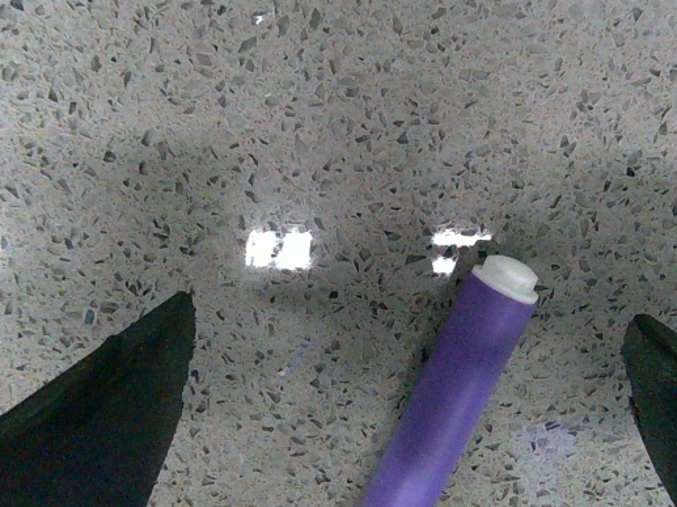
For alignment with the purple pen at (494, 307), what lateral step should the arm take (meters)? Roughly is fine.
right: 0.02
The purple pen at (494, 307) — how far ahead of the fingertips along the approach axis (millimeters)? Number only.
6
